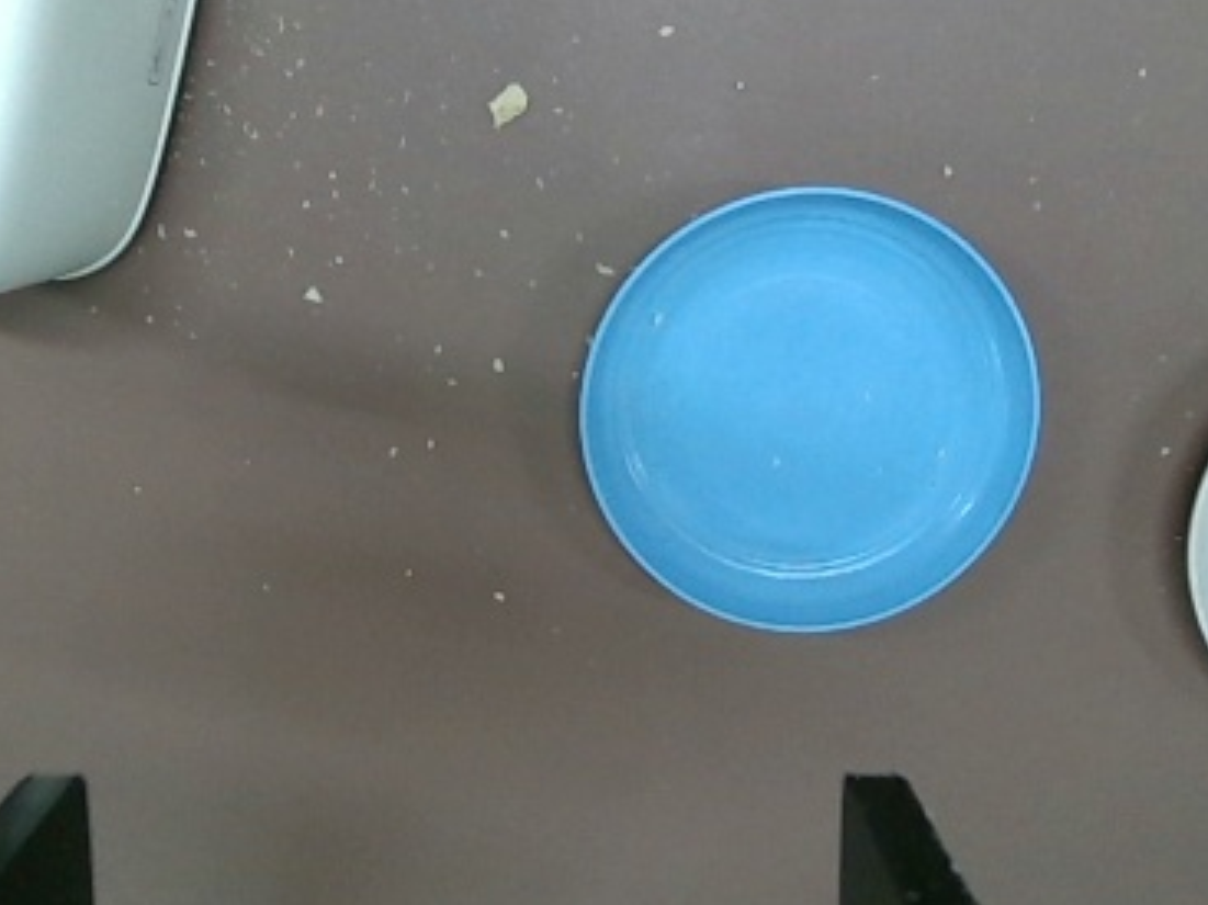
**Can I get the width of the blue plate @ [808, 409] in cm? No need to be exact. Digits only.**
20

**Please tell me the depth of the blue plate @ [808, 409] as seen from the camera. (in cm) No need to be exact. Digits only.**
57

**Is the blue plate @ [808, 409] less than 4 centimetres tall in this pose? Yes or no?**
yes

